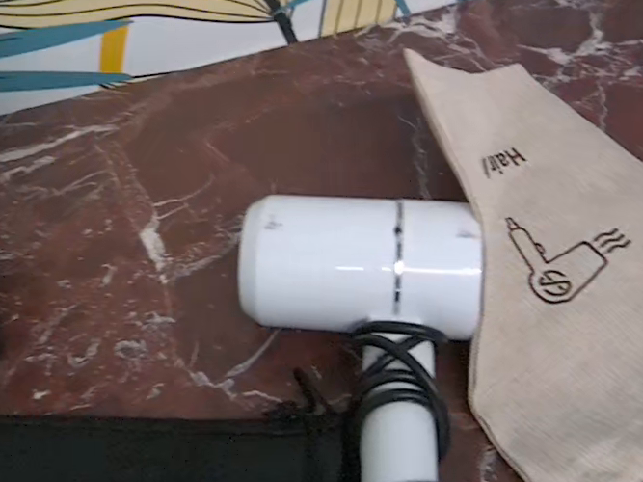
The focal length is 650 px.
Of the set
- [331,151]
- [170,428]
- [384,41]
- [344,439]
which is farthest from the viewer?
[384,41]

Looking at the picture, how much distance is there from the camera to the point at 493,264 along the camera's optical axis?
38.8 centimetres

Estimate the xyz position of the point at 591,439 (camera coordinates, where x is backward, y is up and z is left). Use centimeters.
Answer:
(-31.2, -8.8, -12.8)

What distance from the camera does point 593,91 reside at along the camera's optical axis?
0.487 m

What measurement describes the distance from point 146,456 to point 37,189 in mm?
205

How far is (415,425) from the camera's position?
285 mm

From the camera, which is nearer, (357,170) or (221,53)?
(357,170)

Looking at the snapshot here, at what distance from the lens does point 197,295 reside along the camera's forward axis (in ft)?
1.240

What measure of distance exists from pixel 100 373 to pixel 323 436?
0.127m

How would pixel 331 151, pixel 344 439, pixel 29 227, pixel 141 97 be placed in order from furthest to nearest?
pixel 141 97 → pixel 331 151 → pixel 29 227 → pixel 344 439

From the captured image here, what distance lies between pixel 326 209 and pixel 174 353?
0.370 ft

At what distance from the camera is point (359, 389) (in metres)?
0.297

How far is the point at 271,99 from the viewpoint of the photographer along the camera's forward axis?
48.6 cm

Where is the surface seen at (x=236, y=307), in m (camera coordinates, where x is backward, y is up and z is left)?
(-0.373, -0.035, 0.049)

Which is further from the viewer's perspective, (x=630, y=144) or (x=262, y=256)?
(x=630, y=144)

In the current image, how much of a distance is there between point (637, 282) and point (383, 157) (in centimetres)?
17.5

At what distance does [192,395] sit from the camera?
1.117 feet

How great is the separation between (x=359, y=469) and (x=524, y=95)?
29.8 cm

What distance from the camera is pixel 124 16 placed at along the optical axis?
49.1cm

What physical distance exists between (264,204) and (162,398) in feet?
0.355

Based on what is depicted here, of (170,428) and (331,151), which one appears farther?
(331,151)

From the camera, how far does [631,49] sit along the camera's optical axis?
518 millimetres

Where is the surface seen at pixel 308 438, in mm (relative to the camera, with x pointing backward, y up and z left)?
(-309, -87, 6)
